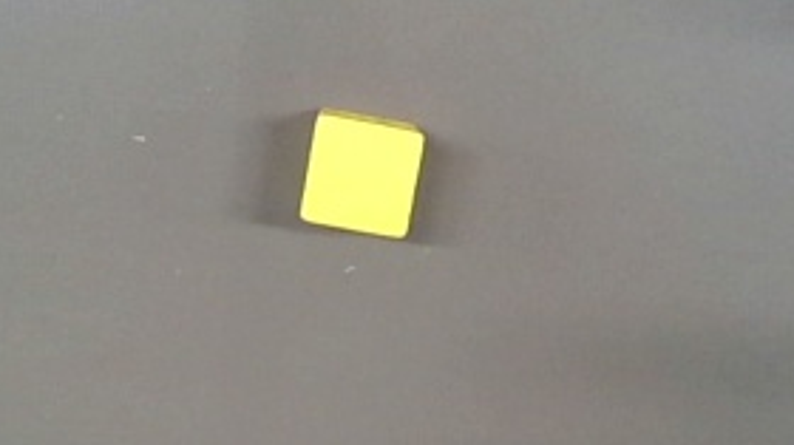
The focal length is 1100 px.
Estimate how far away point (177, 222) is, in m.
0.553
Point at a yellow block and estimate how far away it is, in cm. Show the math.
Pixel: (361, 157)
Edge pixels: (353, 231), (373, 117)
Apparent size = sqrt((373 - 353)**2 + (231 - 117)**2) = 116 px
Actual size ~ 5.3 cm
Distance = focal length * actual size / apparent size = 1100 * 5.3 / 116 = 50.3 cm
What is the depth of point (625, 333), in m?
0.566
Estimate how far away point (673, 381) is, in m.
0.571
